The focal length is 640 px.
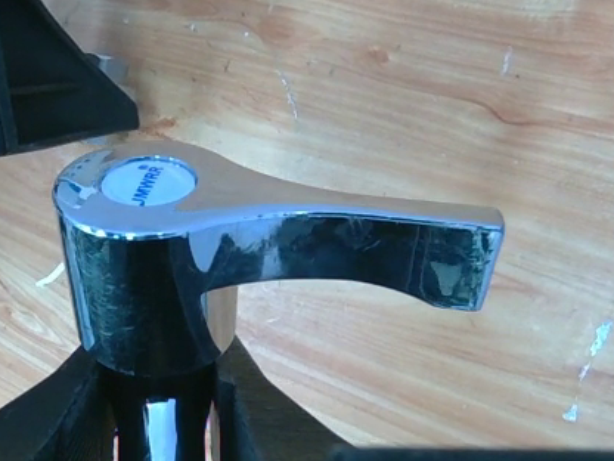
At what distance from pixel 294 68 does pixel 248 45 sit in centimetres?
2.6

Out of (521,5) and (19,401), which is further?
(521,5)

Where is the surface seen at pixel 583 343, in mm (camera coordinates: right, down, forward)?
(105, 44, 265)

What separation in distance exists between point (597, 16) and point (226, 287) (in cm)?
22.0

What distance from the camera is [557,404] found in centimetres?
26.8

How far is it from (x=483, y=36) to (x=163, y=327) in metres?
0.22

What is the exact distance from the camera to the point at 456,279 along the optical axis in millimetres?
102

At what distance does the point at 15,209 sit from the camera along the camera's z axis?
1.139ft

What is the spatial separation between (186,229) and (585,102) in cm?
21.8

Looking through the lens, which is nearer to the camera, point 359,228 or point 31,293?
point 359,228

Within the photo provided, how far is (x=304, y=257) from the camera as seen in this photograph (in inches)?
3.99

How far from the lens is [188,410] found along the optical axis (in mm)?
108

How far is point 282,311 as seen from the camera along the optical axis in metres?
0.30

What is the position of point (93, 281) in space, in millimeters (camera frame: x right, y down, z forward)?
(-33, 8, 93)

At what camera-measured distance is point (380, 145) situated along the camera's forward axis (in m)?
0.29

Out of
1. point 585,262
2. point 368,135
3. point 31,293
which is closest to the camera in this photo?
point 585,262

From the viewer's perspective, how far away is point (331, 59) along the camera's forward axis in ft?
0.96

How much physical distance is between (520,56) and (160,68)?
164 mm

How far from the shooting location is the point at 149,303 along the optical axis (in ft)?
0.31

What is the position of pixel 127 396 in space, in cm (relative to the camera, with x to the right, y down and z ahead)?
(-3.1, 2.9, 10.6)

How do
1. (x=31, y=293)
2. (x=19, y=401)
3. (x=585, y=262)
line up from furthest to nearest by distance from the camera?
1. (x=31, y=293)
2. (x=585, y=262)
3. (x=19, y=401)

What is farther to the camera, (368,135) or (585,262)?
(368,135)
